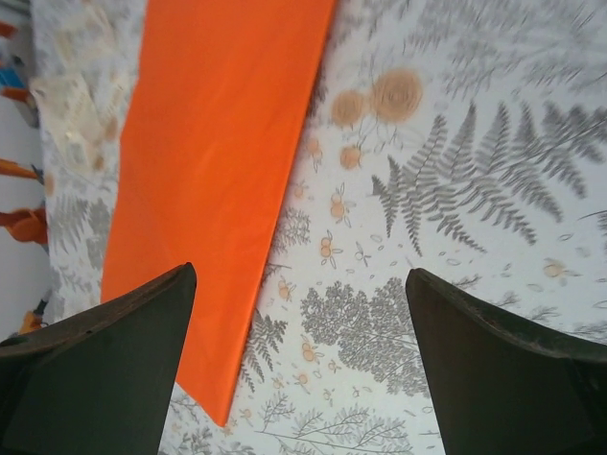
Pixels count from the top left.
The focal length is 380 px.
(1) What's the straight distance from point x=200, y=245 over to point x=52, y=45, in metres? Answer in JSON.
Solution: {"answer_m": 0.473}
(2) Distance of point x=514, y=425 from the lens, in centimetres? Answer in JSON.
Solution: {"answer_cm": 7.3}
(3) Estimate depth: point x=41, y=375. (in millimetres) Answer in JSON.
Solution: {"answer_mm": 63}
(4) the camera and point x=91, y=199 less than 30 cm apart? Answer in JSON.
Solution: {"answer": false}
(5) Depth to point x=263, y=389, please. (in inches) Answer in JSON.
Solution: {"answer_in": 14.6}
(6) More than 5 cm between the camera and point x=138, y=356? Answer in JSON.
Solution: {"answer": true}
